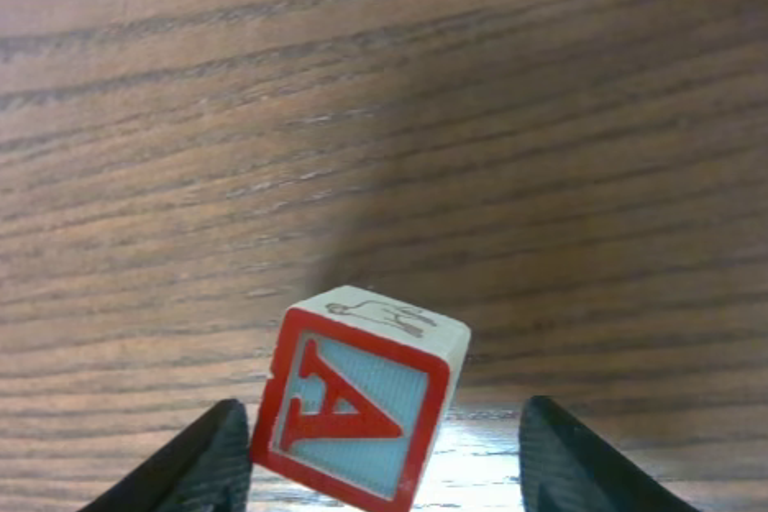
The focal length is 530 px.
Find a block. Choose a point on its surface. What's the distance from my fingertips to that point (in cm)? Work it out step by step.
Where the fingertips would meet: at (377, 440), depth ≈ 9.5 cm
Block: at (368, 361), depth ≈ 8.4 cm
Ahead = object depth − fingertip depth = 8.4 − 9.5 = -1.1 cm
Right of the fingertips ≈ -0.1 cm
Down from the fingertips ≈ -1.6 cm
Total distance = √(ahead² + right² + down²) = √((-1.1)² + (-0.1)² + (-1.6)²) = 1.9 cm
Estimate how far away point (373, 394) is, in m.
0.08
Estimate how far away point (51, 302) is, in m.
0.14
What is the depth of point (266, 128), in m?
0.12
